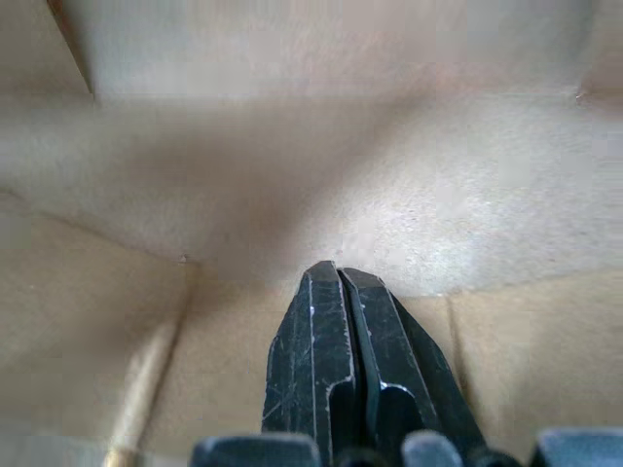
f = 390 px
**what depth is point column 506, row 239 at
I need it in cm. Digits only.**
10.7

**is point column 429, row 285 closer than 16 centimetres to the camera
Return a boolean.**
True

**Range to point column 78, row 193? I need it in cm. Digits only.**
13.6

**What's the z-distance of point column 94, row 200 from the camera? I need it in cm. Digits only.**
13.3

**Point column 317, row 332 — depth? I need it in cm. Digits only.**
6.8

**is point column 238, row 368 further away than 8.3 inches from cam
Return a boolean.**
False

